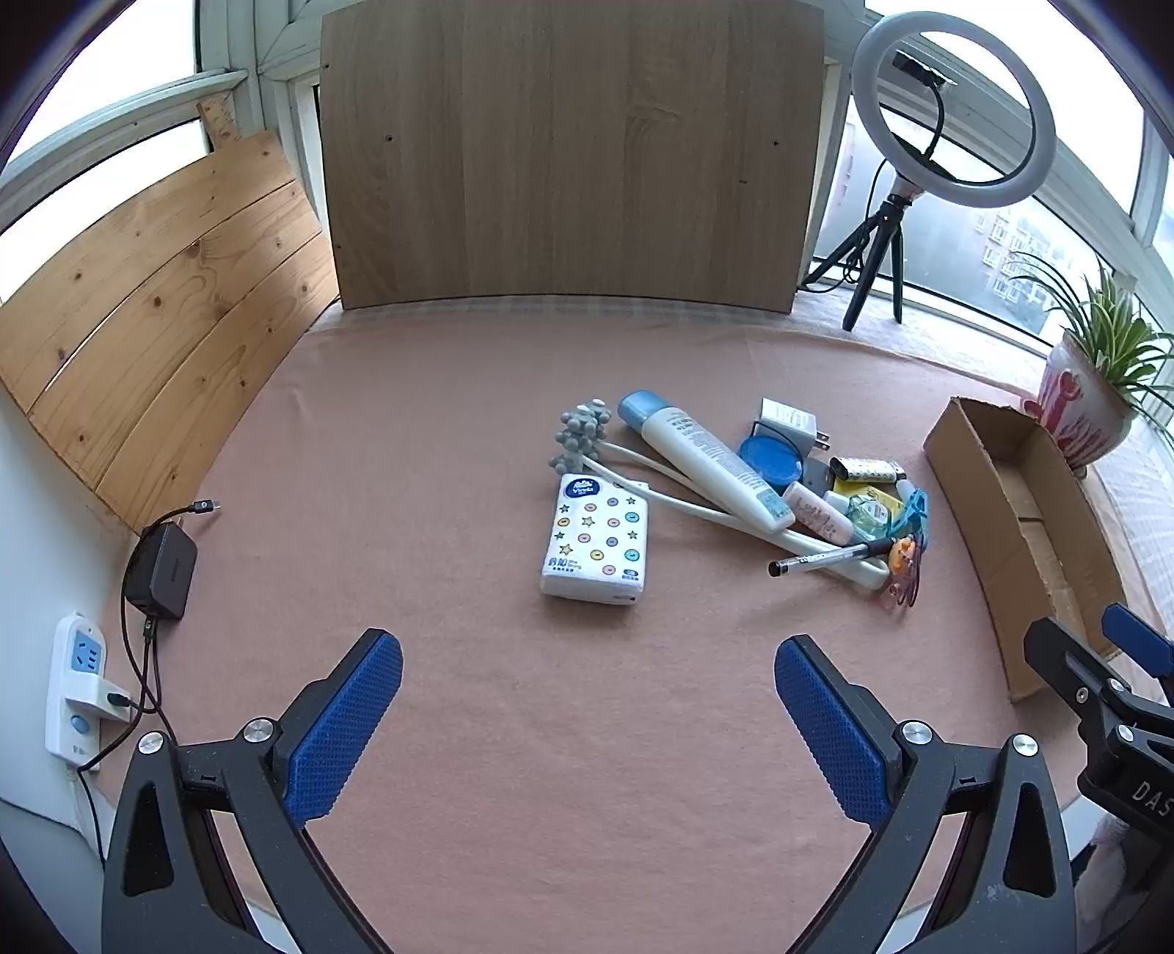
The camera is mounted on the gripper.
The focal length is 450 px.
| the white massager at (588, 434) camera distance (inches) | 11.1 |
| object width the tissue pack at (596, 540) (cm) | 5.4 |
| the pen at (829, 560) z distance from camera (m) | 0.243 |
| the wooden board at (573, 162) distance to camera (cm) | 37.0 |
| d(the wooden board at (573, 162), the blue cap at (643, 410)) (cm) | 29.5 |
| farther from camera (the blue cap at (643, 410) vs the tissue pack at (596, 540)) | blue cap |
